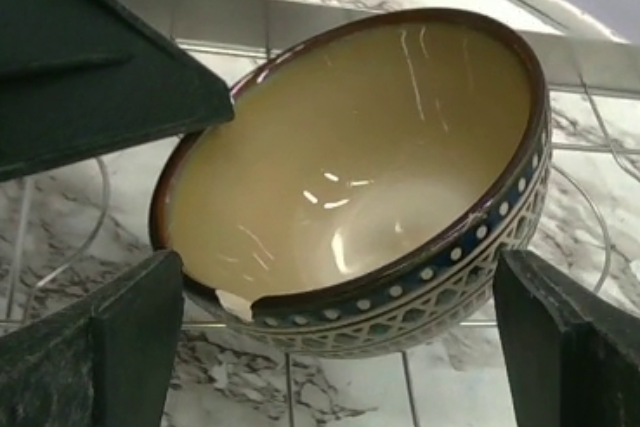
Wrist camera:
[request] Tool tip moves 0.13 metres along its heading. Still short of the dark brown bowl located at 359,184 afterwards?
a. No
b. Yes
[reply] a
